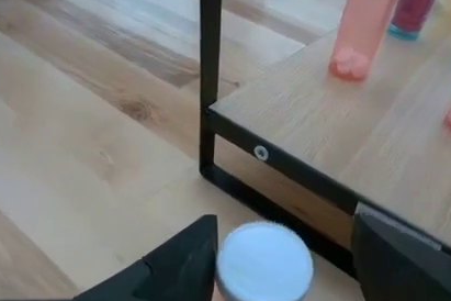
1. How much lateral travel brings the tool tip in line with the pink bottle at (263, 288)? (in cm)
Left by 0.8 centimetres
